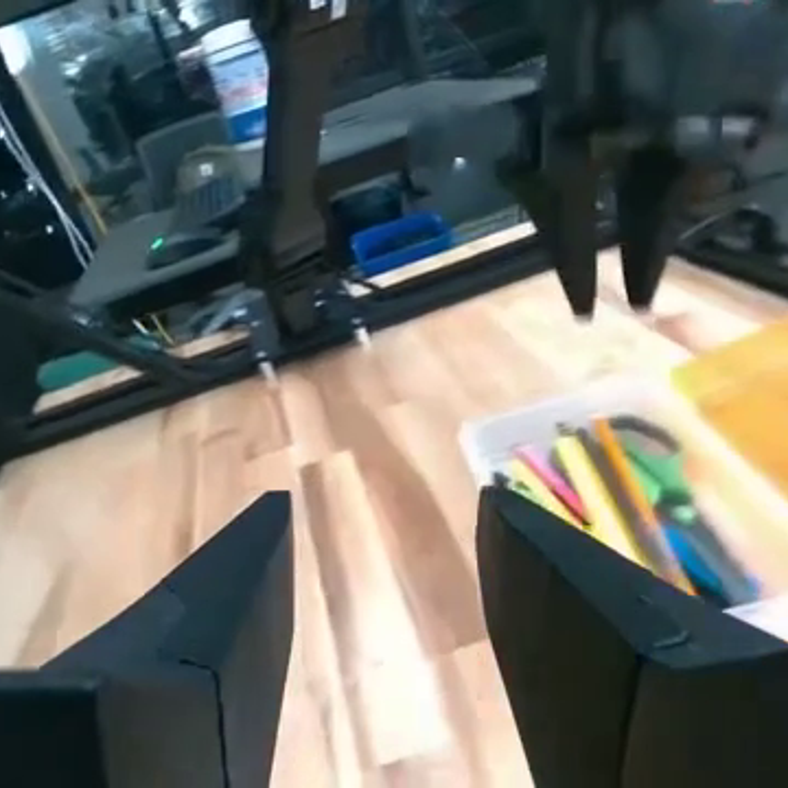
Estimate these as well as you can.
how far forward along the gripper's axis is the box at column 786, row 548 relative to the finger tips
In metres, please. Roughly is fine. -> Roughly 0.19 m.
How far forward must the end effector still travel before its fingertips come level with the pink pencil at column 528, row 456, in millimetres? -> Roughly 314 mm.
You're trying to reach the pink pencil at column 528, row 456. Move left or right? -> Right.
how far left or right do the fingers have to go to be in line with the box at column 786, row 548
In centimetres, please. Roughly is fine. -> Right 21 cm.
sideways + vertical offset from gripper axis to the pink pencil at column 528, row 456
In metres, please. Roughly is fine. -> Right 0.12 m, down 0.14 m.
